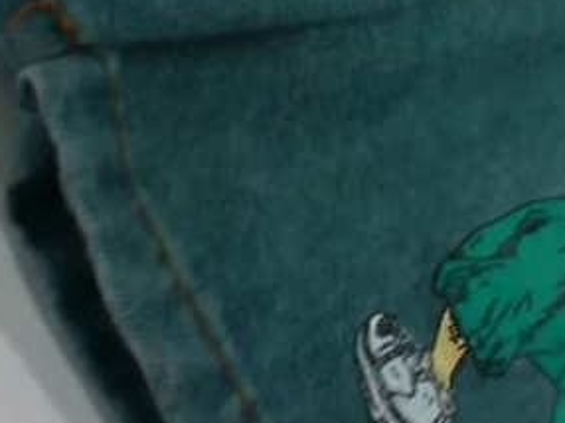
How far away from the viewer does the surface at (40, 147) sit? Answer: ~185 mm
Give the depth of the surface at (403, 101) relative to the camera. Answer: ~233 mm
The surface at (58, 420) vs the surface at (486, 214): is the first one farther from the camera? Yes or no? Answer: no
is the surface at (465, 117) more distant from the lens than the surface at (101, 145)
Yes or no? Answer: yes
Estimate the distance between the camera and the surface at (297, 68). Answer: ~213 mm
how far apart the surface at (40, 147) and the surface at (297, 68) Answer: ~51 mm
